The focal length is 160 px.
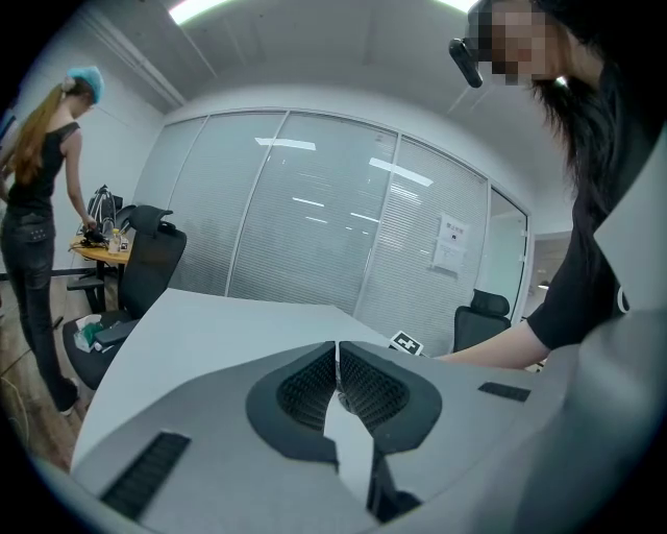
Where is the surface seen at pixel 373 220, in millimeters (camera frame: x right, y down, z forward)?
(294, -346, 1146)

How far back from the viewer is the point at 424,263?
3.795 ft

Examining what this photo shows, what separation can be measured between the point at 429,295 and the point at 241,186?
1808mm

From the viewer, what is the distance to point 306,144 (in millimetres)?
1109

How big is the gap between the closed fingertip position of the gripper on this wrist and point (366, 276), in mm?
1071

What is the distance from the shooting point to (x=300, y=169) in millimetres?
1120

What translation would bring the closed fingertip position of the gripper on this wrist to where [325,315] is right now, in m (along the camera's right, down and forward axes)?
(-0.059, 0.225, 0.751)

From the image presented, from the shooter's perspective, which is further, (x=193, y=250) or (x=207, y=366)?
(x=193, y=250)

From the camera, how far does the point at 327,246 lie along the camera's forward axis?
3.782ft

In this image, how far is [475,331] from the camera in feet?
2.69

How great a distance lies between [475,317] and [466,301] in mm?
413

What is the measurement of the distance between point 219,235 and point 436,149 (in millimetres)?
2061

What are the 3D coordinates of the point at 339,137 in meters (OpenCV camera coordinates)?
(0.038, -1.090, 1.108)

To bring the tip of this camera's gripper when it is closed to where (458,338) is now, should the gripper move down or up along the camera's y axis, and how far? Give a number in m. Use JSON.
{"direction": "down", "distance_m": 0.429}

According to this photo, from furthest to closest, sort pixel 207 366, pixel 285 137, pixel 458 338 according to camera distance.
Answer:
1. pixel 285 137
2. pixel 458 338
3. pixel 207 366

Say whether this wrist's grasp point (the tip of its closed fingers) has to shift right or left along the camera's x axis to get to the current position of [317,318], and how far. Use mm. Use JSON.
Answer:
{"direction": "left", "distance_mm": 96}

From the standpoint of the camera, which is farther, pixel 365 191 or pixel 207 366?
pixel 365 191

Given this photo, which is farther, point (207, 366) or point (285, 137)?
point (285, 137)

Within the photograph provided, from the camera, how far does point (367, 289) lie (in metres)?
1.16

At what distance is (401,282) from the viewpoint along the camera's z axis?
1163 mm

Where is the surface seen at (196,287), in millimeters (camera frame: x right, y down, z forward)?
(-1250, 191, 1147)

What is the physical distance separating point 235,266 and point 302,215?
2.256ft

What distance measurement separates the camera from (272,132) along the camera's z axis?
1.09m

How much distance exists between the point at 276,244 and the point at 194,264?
2.720ft

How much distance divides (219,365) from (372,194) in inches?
50.83

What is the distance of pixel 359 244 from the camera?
1.15m

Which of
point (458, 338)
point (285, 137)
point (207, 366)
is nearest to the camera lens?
point (207, 366)
